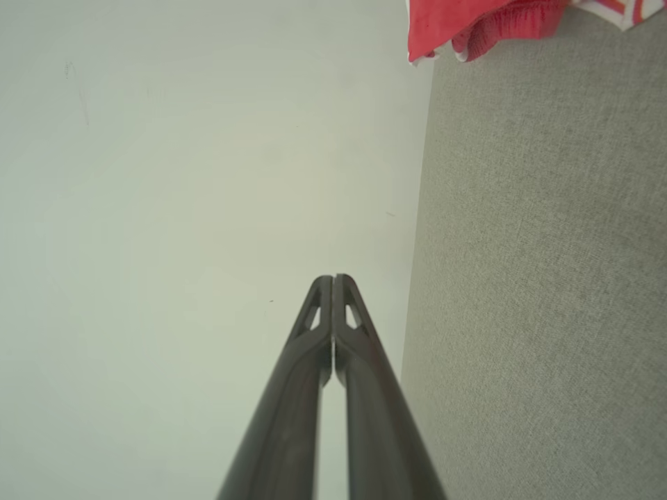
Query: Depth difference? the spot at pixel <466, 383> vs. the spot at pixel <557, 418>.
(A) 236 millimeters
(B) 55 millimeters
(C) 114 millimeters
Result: C
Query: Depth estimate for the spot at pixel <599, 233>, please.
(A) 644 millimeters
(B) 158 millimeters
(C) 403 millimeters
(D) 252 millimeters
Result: B
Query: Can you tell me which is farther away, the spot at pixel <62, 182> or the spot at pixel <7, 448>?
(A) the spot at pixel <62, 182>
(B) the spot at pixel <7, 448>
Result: B
